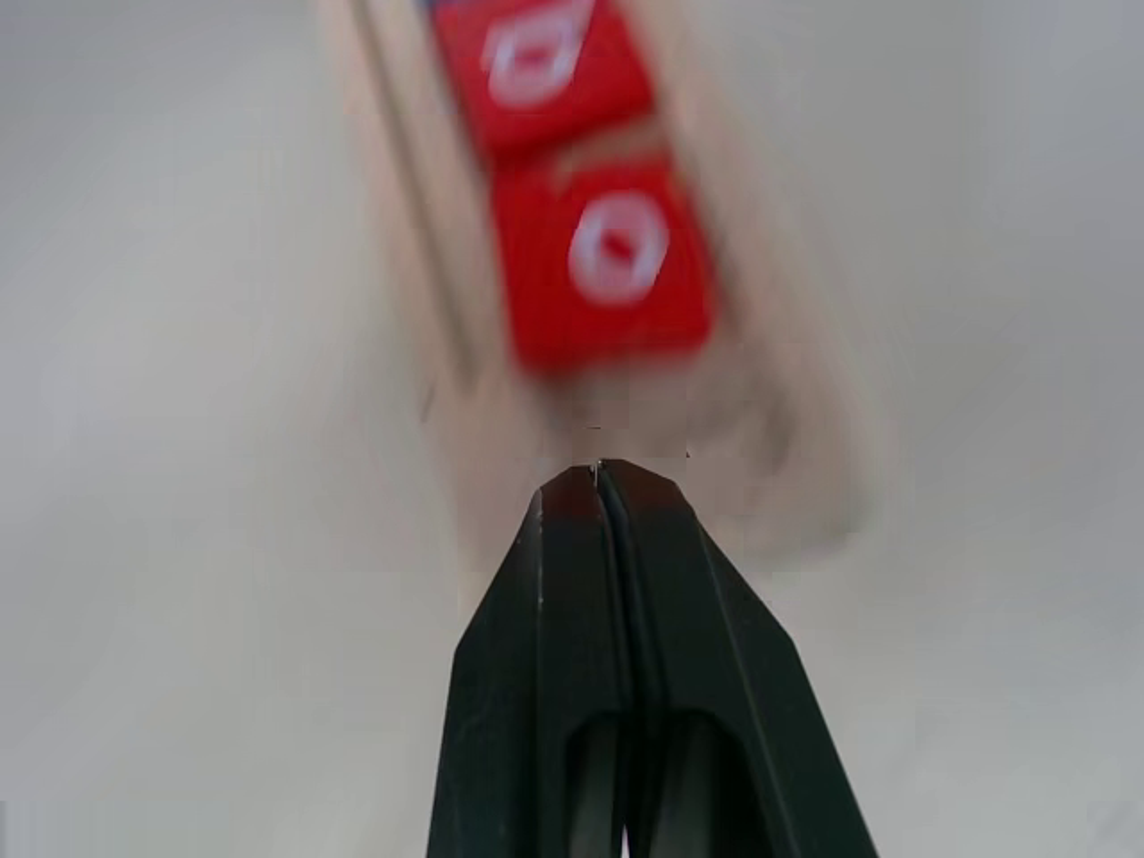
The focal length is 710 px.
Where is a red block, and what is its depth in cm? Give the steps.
Pixel: (605, 267)
Edges: (504, 276), (702, 247)
Span in the image = sqrt((702 - 504)^2 + (276 - 247)^2) = 200 px
Real span: about 3.3 cm
Depth = focal length * real span / span in the image = 710 * 3.3 / 200 = 11.7 cm
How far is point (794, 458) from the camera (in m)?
0.11
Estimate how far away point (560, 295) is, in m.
0.12
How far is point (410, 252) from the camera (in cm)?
12.8
